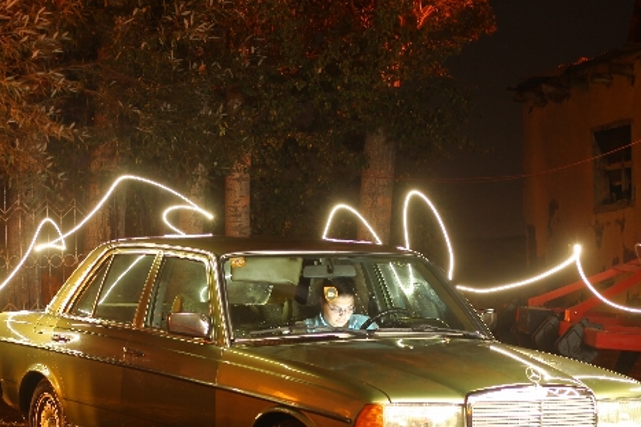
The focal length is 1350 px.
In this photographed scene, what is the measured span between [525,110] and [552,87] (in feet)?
4.78

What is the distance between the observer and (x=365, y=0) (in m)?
18.5

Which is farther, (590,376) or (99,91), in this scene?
(99,91)

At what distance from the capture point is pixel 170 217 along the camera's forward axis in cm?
1642

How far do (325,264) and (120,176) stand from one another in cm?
655

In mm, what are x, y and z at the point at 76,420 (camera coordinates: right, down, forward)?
(-1733, 1470, 9494)

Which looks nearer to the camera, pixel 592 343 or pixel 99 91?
pixel 592 343

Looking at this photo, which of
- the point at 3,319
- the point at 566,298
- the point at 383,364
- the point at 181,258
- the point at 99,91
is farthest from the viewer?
the point at 566,298

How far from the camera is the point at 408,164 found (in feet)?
63.9

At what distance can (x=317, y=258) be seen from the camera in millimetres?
8763

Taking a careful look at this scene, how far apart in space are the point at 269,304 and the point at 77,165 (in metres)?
7.26

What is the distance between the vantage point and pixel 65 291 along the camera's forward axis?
9994 mm

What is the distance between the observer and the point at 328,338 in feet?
26.9

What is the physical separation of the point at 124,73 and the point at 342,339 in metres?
7.04

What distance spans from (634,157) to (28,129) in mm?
10911

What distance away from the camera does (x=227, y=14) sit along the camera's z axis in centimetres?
1498

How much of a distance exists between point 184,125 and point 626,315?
16.9 feet

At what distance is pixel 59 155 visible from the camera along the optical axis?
15052 millimetres

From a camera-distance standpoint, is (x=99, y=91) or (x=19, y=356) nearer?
(x=19, y=356)

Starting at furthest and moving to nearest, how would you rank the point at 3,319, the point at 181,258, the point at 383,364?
the point at 3,319 → the point at 181,258 → the point at 383,364

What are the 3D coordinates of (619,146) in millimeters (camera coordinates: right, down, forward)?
(4715, -1055, 21484)

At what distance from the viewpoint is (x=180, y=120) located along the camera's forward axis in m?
14.8

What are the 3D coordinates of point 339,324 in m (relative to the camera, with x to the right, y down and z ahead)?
(0.12, 0.70, 8.52)
